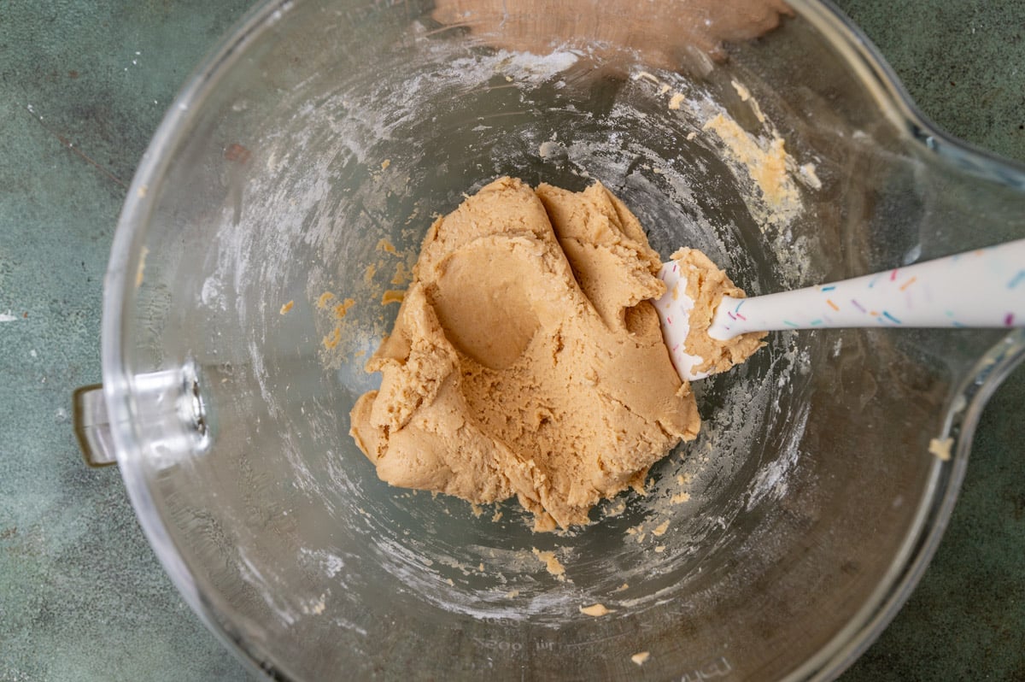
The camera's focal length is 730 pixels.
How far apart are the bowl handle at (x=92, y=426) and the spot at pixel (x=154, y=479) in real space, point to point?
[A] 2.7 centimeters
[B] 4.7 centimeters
A
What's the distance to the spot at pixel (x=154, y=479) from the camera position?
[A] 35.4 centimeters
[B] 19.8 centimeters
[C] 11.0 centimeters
B
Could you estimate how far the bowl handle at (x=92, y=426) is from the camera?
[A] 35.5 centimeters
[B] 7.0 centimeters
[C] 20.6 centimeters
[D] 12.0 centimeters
C
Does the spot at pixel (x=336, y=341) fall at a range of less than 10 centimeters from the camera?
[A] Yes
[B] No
B
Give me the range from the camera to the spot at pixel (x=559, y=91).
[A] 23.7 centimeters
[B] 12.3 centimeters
A
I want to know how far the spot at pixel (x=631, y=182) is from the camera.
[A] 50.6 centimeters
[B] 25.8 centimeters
B
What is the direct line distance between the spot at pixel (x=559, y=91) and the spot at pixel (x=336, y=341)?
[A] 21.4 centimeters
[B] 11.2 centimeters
B
